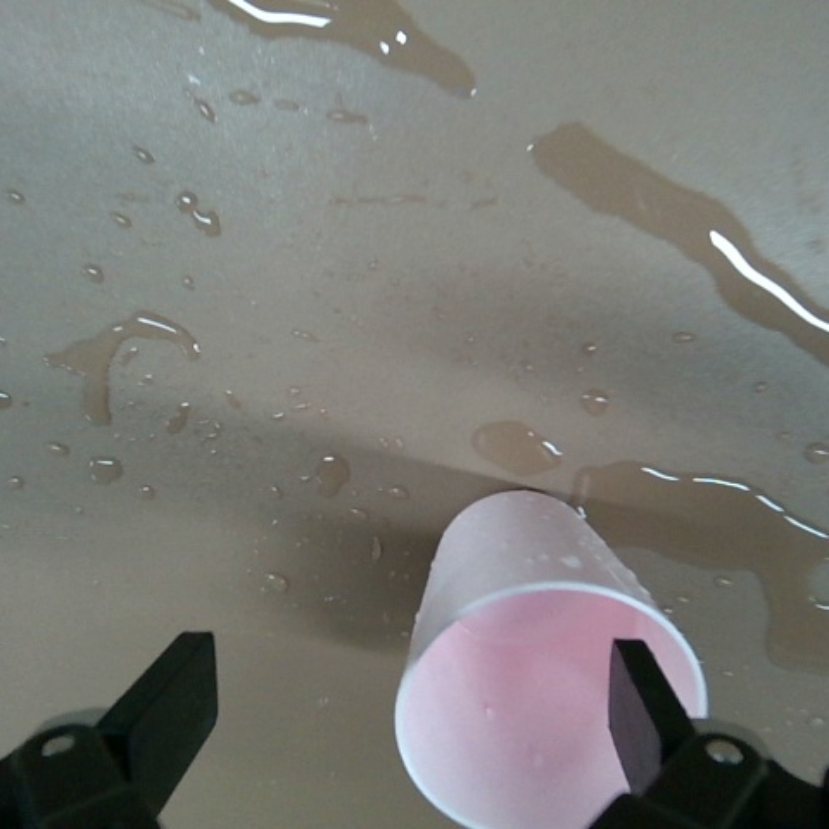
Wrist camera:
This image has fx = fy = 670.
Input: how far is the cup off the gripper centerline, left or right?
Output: 1 in right
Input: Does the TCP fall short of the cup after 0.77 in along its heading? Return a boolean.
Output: true
